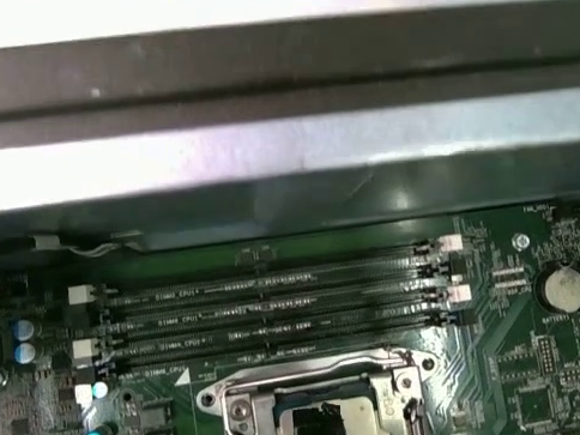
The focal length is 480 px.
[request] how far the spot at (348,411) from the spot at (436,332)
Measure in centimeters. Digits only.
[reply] 5.2
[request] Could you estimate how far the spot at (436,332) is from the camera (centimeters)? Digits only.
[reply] 20.4
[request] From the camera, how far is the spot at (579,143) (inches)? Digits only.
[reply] 2.4
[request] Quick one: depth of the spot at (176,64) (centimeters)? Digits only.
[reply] 5.5
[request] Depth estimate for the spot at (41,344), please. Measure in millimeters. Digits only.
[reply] 189
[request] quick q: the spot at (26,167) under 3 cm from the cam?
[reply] no
